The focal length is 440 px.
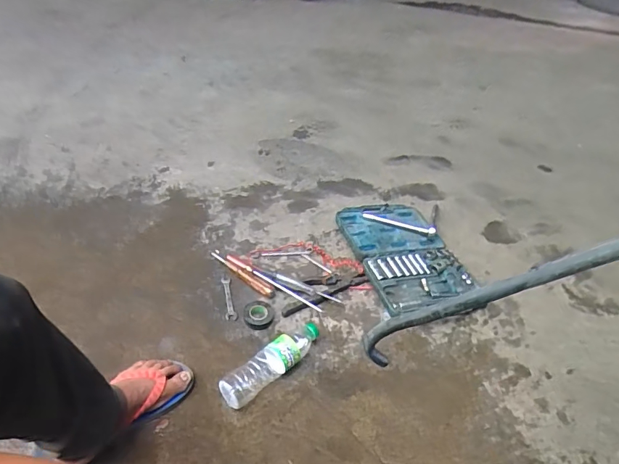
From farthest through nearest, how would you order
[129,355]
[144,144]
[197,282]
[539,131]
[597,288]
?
[539,131] → [144,144] → [597,288] → [197,282] → [129,355]

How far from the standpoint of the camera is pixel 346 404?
80.1 cm

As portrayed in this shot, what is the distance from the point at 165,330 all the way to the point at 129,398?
0.621 feet

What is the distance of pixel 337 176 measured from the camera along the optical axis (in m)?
1.353

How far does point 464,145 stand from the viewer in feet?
5.202

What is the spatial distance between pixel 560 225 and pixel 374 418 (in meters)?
0.798

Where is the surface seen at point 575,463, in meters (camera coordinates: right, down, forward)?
(0.436, 0.383, 0.764)

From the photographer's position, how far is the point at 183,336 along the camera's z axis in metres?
0.867

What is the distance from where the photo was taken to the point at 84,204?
1.118 m

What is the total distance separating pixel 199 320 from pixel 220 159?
0.610 m

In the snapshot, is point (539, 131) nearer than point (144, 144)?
No

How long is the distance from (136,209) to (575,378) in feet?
3.463

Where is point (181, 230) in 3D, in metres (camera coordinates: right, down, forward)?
(-0.326, -0.003, 1.093)

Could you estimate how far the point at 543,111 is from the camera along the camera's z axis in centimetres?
175.6

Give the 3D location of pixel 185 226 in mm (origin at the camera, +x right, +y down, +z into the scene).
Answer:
(-319, -14, 1105)

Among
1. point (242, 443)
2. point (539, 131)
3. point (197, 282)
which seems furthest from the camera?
point (539, 131)

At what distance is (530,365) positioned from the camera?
0.904 metres

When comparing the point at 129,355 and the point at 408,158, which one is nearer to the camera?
the point at 129,355

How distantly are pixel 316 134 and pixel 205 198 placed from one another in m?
0.516

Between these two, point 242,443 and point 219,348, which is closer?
point 242,443

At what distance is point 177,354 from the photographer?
33.04 inches

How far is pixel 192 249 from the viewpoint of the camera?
105.7 cm

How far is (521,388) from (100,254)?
934 mm
